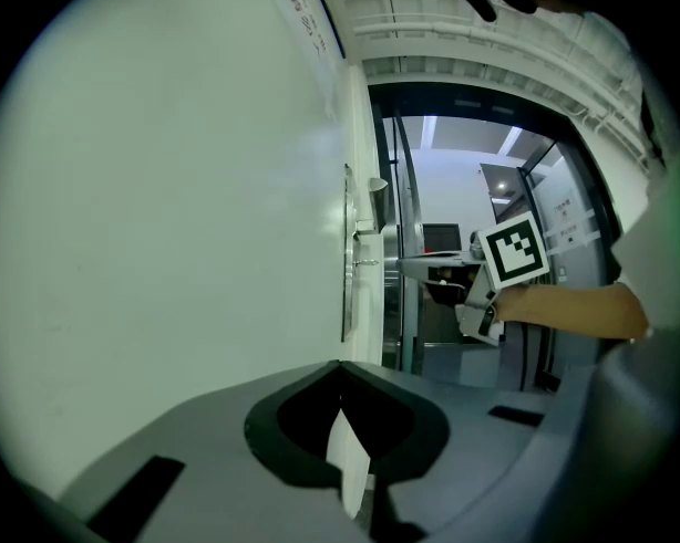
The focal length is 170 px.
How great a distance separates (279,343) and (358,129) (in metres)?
0.580

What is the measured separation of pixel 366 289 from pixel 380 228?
0.416ft

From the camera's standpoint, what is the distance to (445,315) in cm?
270.7

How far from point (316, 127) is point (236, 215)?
17.9 centimetres

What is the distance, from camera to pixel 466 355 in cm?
228.6

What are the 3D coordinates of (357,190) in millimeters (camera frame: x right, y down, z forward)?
(40, -188, 367)

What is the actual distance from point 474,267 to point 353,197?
0.808 ft

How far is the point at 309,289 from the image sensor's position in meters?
0.163

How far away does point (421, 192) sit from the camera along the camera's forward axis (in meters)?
3.139

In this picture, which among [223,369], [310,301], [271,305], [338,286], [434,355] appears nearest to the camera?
[223,369]

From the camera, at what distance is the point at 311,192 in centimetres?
16.9

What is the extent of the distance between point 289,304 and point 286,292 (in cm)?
1.1

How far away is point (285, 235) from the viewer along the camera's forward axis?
0.412 feet

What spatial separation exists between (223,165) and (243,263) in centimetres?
5.4

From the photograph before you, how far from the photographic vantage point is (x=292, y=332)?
5.16 inches

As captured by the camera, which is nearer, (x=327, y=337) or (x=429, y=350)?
(x=327, y=337)

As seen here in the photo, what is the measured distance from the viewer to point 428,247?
9.741 ft

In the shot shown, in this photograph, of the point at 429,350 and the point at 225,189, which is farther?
the point at 429,350

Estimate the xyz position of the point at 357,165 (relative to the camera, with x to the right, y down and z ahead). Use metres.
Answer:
(0.045, -0.275, 0.390)

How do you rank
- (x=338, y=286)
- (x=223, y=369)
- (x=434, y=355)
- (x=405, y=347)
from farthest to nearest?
(x=434, y=355) > (x=405, y=347) > (x=338, y=286) > (x=223, y=369)

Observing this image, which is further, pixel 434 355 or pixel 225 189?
pixel 434 355

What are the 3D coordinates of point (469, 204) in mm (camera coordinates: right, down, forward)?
(2689, -1423, 2867)

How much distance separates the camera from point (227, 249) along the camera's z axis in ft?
0.245
